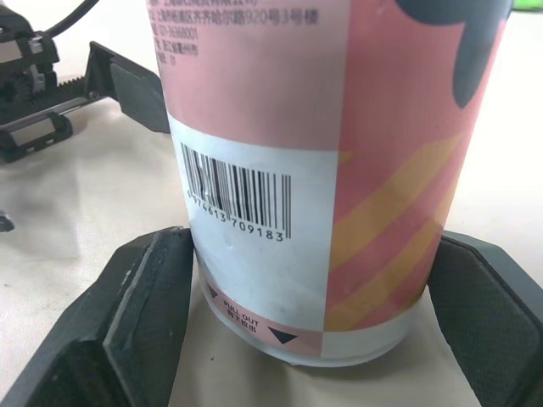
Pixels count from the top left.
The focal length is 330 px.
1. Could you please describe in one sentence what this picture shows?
A pink and white cylindrical container with a printed label stands on a pale surface between the dark jaws of a gripper, with some black equipment in the background.
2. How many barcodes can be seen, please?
Just one barcode
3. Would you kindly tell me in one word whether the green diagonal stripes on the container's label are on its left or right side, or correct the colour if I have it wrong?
Yellow
4. Give me the range from the camera to the surface at (181, 119). In millimeters, please. Tell me briefly.
61 millimeters.
5. What distance is there between the surface at (483, 305) and the point at (339, 135) (millimeters)? Tell me briefly.
About 48 millimeters, straight-line.
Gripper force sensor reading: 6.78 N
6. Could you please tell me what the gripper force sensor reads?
6.78 N
